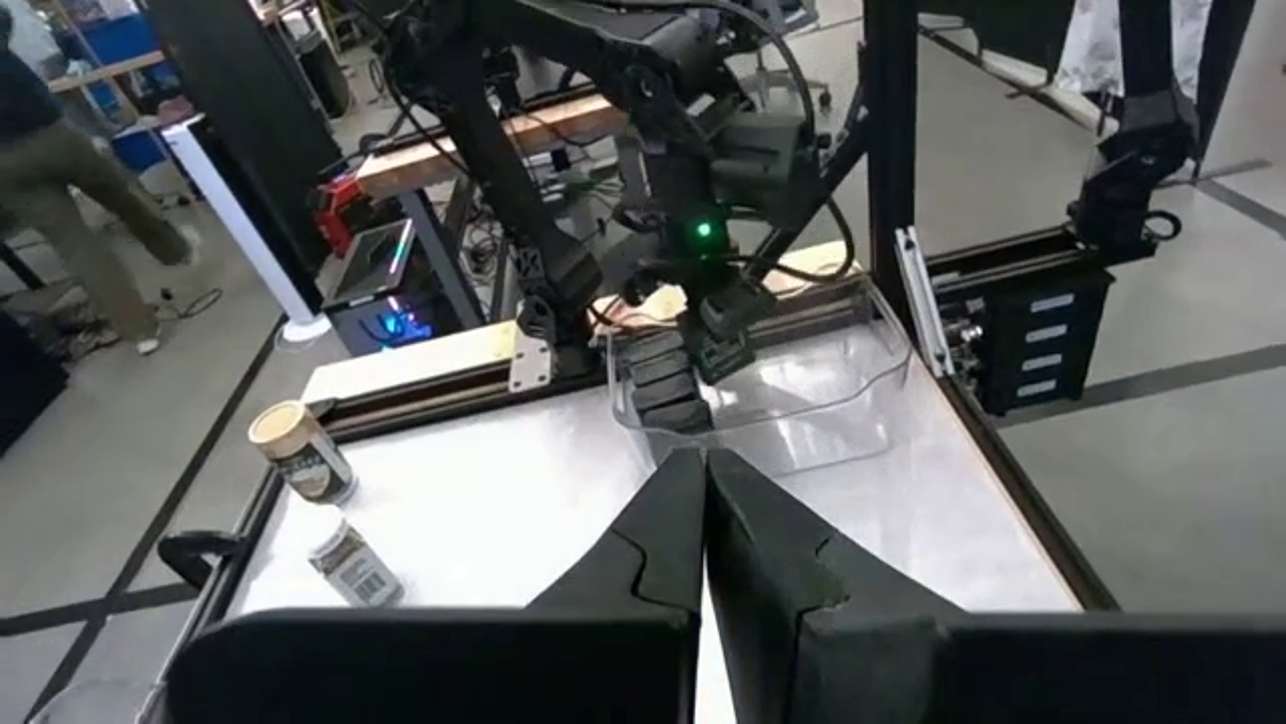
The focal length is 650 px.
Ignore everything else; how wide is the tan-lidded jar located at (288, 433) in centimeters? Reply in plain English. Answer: The real-world width of the tan-lidded jar located at (288, 433) is close to 5.8 cm.
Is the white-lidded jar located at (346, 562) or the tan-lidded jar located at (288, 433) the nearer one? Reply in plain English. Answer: The nearer to the camera, of the white-lidded jar located at (346, 562) and the tan-lidded jar located at (288, 433), is the white-lidded jar.
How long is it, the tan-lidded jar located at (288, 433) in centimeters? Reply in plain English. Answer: Measured end to end, the tan-lidded jar located at (288, 433) is approximately 12.3 cm.
